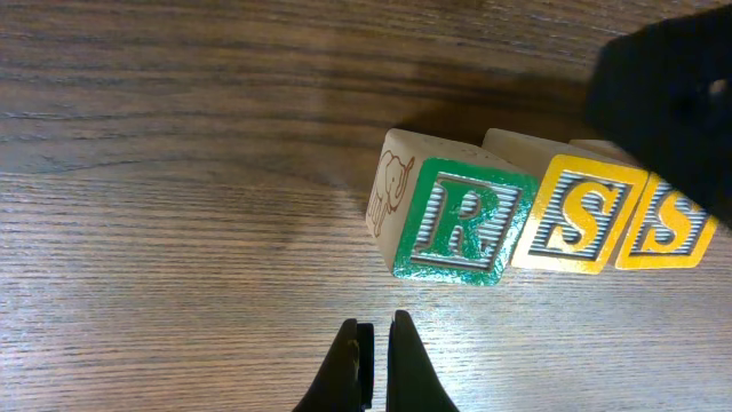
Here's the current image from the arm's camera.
Weighing the spot at pixel x=478, y=110 against the spot at pixel x=571, y=189 for camera distance, the nearer is the spot at pixel x=571, y=189.
In camera coordinates, the spot at pixel x=157, y=282 has a depth of 10.9cm.
The picture puts the spot at pixel x=410, y=96 at a depth of 10.4cm.
For the spot at pixel x=558, y=216 versus the spot at pixel x=637, y=74, closer to the camera is the spot at pixel x=637, y=74.
The scene depth at the spot at pixel x=180, y=48 is 8.8cm.
The estimated distance from the spot at pixel x=410, y=96 to the spot at pixel x=558, y=216 is 5.0cm.
Between the spot at pixel x=637, y=74 and the spot at pixel x=478, y=110, the distance is 5.1cm.
